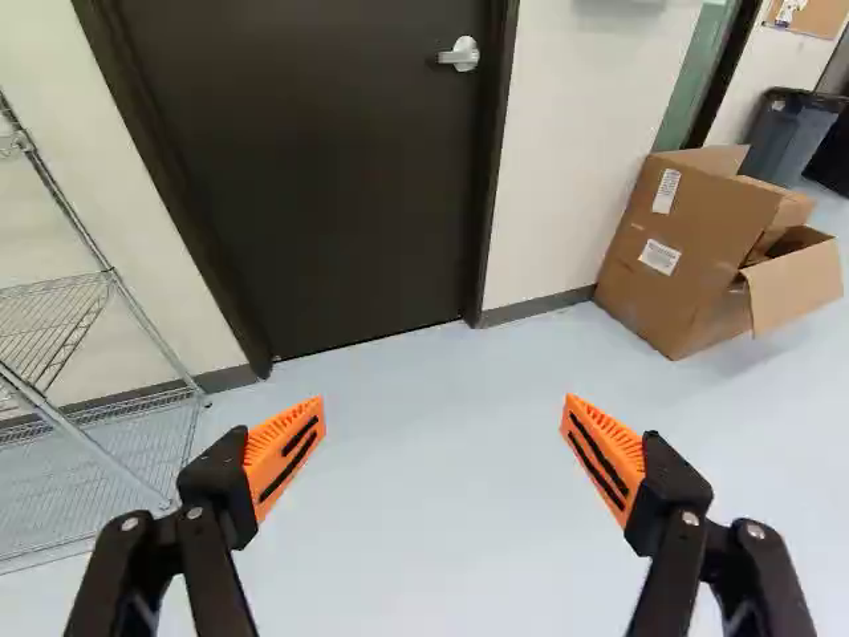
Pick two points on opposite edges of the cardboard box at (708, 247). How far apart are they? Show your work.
Actual span ≈ 81.5 cm
Edges: (678, 151), (736, 336)
Span in the image = √((736 − 678)² + (336 − 151)²) = 194 px
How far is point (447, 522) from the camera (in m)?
0.85
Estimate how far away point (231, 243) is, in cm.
100.3
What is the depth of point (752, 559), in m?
0.09
